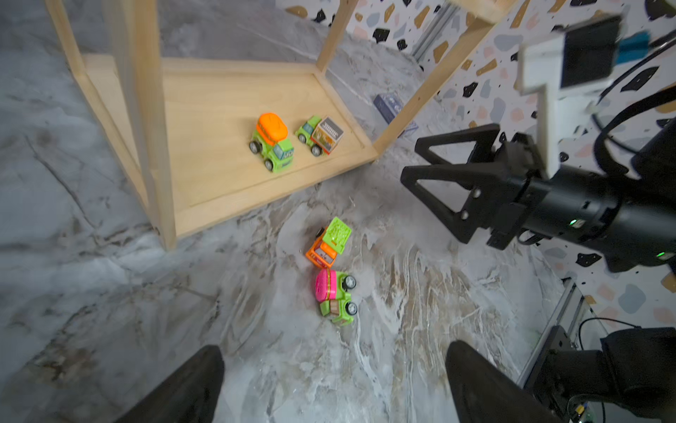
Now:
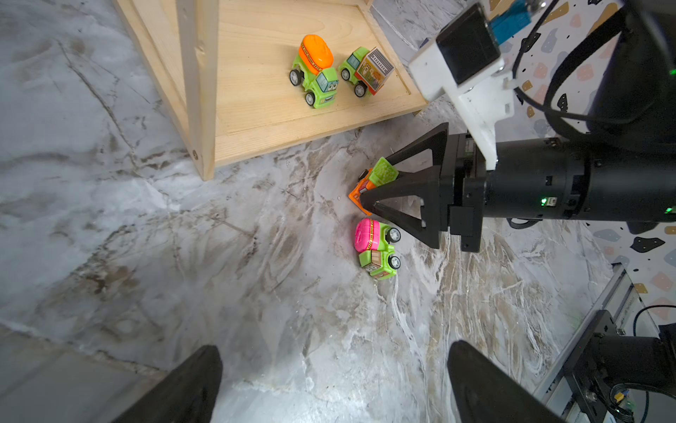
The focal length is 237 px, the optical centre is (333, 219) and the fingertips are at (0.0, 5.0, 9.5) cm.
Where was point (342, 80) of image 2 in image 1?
[298, 144]
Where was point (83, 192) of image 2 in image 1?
[43, 278]
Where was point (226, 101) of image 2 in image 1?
[188, 176]
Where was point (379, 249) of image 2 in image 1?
[336, 298]
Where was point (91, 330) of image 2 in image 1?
[45, 420]
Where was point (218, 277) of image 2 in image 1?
[180, 346]
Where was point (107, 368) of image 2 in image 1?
out of view
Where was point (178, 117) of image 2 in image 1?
[140, 195]
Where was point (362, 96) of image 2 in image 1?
[319, 155]
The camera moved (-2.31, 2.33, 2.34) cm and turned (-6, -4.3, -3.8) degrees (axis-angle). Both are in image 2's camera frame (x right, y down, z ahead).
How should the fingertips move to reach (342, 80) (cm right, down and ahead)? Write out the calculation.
Same point in image 1: (298, 144)
Lens distortion: small, but non-square pixels can throw off triangulation
Depth by eye ≈ 26.9 cm
Right of the camera ≈ 0.9 cm
Down from the camera ≈ -14.8 cm
Offset = (right, down, depth) - fingertips = (0.9, -14.8, 26.9) - (0.0, 5.0, 9.5) = (0.9, -19.8, 17.4) cm
If I closed now, would that point be between the fingertips? no
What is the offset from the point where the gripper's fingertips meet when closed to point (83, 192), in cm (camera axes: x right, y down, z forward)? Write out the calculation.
Same point in image 1: (43, 278)
Lens distortion: small, but non-square pixels can throw off triangulation
Depth by eye ≈ 15.1 cm
Right of the camera = (x - centre x) · depth / focal length = (83 - 333) · 15.1 / 237 = -15.9 cm
Down from the camera = (y - centre y) · depth / focal length = (192 - 219) · 15.1 / 237 = -1.7 cm
Offset = (right, down, depth) - fingertips = (-15.9, -1.7, 15.1) - (0.0, 5.0, 9.5) = (-15.9, -6.7, 5.6) cm
If I closed now, would that point be between the fingertips? no
